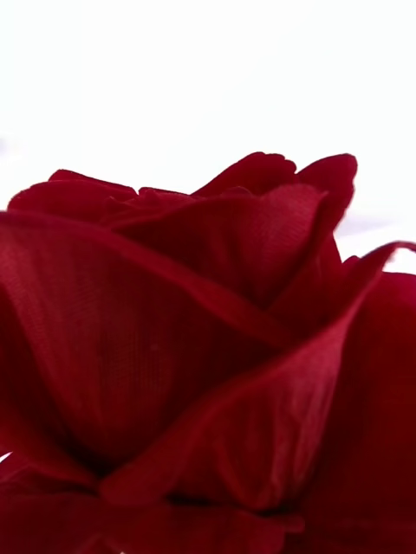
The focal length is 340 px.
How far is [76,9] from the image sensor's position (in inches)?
7.36

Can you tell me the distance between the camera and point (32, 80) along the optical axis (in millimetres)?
187

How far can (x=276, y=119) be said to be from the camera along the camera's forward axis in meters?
0.250

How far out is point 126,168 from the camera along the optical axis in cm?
21.2

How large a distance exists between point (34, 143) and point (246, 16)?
0.164 meters

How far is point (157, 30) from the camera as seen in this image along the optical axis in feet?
0.677

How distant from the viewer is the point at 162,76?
0.704 ft

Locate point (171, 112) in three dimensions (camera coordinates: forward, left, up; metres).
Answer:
(0.221, 0.021, 0.109)

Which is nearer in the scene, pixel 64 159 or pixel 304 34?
pixel 64 159

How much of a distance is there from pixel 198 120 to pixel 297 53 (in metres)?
0.097

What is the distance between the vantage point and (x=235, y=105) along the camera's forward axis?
0.781 ft

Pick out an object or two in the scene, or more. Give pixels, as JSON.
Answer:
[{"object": "red rose", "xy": [191, 347]}]

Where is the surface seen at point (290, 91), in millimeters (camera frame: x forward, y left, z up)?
(254, -66, 141)

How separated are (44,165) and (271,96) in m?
0.167

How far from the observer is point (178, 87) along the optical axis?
221 mm

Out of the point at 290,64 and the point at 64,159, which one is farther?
the point at 290,64

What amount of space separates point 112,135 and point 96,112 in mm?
16
